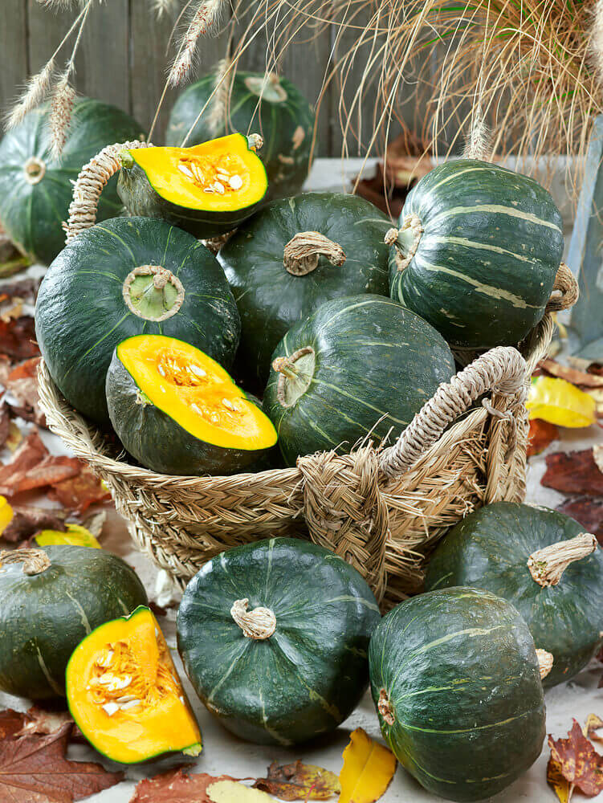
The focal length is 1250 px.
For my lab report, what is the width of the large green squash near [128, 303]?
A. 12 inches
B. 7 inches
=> B. 7 inches
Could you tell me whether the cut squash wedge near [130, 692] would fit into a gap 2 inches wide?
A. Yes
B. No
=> B. No
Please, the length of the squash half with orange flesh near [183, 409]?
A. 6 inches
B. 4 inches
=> A. 6 inches
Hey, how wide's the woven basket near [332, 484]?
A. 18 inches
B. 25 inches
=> A. 18 inches
